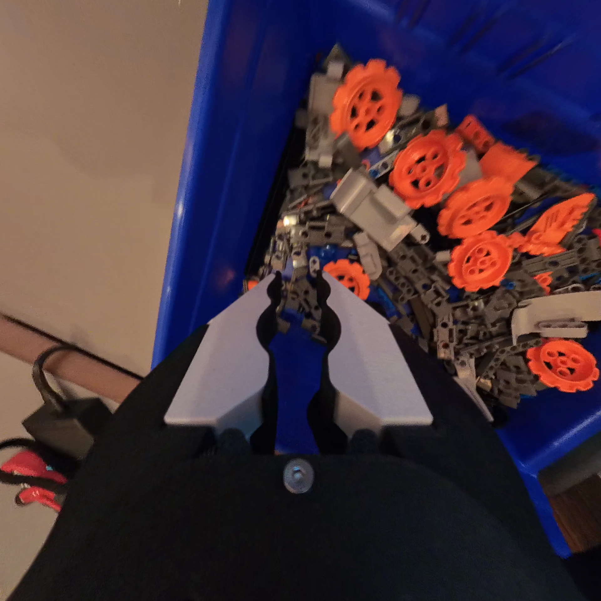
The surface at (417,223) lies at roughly 16.7 cm from the camera.
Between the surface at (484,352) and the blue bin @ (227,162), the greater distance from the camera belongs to the surface at (484,352).
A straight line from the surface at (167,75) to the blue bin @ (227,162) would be 11.3 cm long.
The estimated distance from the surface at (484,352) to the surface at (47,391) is 37.7 cm.
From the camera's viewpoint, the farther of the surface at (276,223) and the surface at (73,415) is the surface at (73,415).
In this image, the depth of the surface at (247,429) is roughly 7.1 cm.
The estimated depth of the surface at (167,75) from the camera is 16.0 cm.
